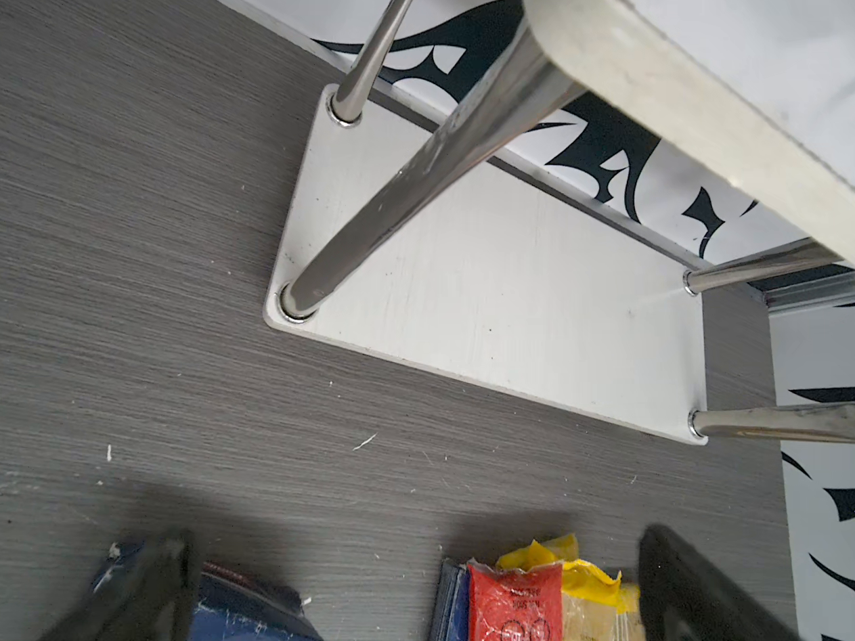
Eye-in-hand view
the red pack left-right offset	right 85mm
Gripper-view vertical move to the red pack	down
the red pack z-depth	362mm
